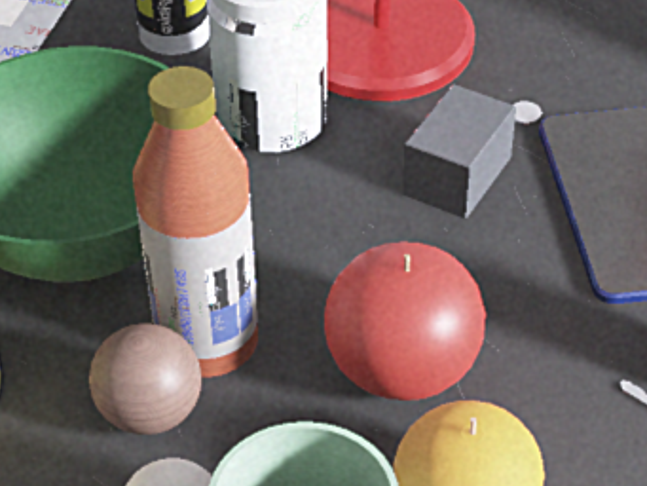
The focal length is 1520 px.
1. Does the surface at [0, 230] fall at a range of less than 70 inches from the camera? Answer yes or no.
yes
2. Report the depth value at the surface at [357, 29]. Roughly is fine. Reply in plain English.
It's 39 inches away.
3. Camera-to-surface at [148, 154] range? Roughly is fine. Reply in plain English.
Its depth is about 29 inches.
